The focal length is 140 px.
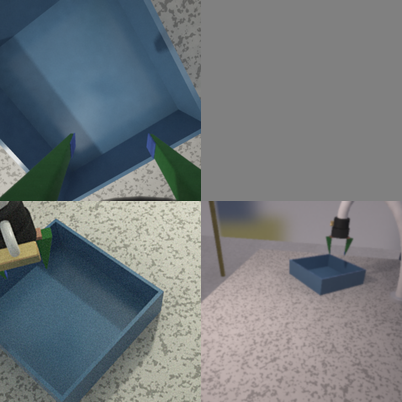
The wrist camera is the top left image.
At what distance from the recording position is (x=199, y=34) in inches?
9.07

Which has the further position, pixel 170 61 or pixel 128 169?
pixel 128 169

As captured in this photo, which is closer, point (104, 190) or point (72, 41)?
point (72, 41)

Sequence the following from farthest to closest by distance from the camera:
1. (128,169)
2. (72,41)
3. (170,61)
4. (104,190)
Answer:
1. (104,190)
2. (72,41)
3. (128,169)
4. (170,61)

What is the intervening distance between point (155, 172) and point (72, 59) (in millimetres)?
290

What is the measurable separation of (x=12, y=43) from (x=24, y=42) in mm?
20

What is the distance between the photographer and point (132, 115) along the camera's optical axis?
0.861 ft

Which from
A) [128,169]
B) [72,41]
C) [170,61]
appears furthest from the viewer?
[72,41]

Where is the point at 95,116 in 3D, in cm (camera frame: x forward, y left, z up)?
(26.4, 0.9, -3.1)

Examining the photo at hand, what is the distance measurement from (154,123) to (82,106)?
145 millimetres

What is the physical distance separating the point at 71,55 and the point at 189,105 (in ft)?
0.684

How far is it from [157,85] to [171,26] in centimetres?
10.2

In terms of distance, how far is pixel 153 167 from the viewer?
29.2 centimetres

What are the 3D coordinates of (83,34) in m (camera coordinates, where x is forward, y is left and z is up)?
(0.230, 0.028, 0.112)

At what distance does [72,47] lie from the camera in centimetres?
23.5

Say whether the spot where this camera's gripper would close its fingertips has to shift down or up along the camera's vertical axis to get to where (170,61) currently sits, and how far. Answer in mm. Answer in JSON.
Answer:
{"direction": "up", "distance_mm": 89}

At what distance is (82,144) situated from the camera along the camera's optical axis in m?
0.278

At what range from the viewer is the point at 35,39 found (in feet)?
0.763

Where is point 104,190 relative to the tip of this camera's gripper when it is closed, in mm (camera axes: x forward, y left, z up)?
(182, 1, -167)

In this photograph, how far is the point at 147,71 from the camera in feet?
0.797

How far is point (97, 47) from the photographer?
0.769 ft

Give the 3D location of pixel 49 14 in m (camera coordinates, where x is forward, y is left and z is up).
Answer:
(0.224, 0.083, 0.140)

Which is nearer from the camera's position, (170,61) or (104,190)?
(170,61)

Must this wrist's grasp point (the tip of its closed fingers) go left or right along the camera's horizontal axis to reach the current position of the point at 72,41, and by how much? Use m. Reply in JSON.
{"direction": "left", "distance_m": 0.058}

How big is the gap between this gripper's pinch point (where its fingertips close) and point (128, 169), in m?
0.110

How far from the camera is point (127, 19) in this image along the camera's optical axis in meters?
0.224

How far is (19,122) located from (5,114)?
2.6 centimetres
